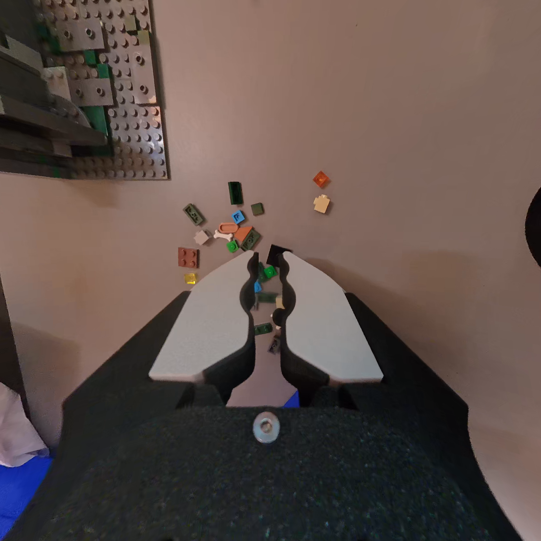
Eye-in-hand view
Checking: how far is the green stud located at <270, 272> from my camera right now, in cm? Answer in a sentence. The camera depth at the green stud located at <270, 272> is 17.9cm.
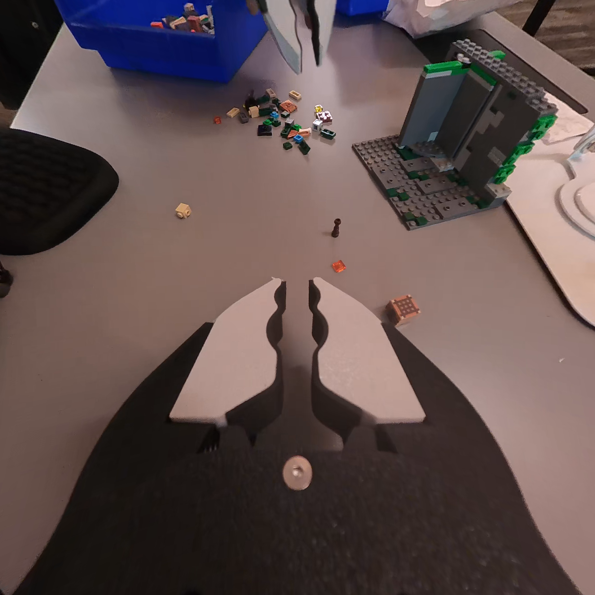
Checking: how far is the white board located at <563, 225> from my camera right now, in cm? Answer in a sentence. The camera depth at the white board located at <563, 225> is 22.1cm.
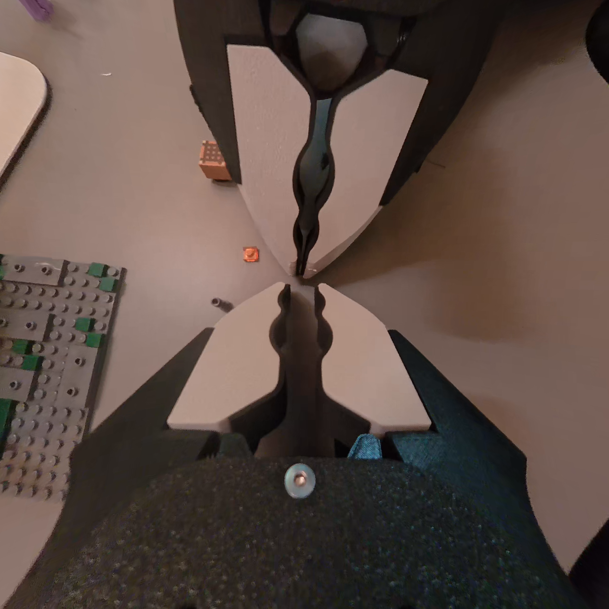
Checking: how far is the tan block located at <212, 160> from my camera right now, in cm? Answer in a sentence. The camera depth at the tan block located at <212, 160> is 14.8cm.
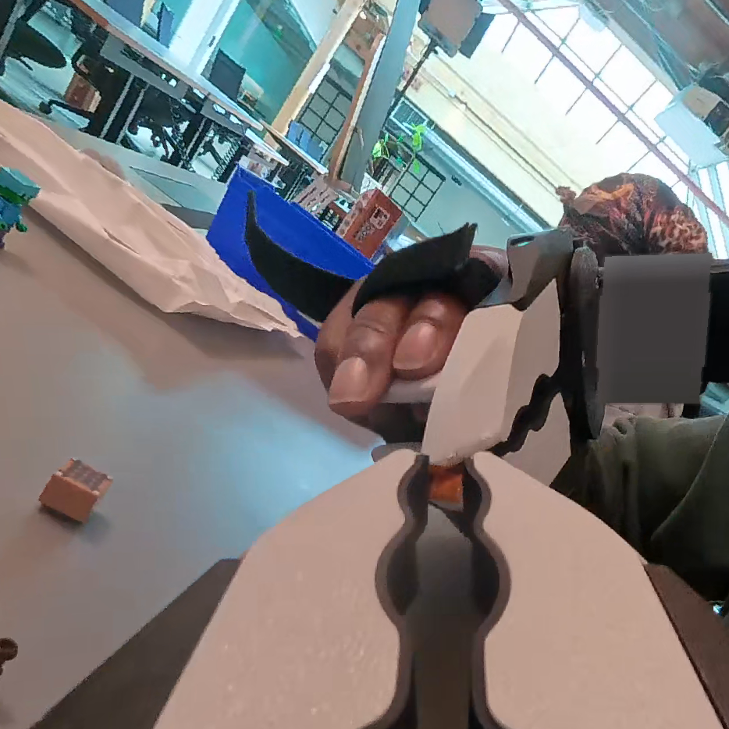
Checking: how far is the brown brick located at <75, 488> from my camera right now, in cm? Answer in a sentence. The camera depth at the brown brick located at <75, 488> is 22.9cm.
